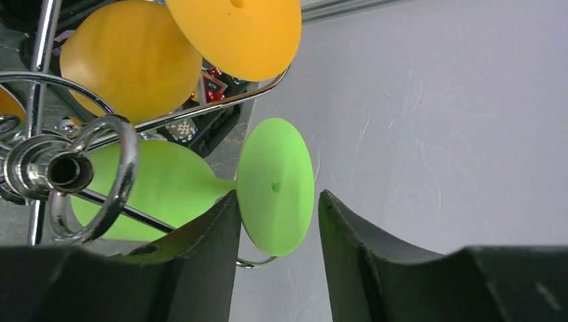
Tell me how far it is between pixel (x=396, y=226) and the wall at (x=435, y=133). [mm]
157mm
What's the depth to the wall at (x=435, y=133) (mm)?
454mm
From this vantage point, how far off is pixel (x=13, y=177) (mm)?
79mm
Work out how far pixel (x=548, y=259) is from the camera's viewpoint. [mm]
33mm
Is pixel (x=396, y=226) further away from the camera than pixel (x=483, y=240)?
Yes
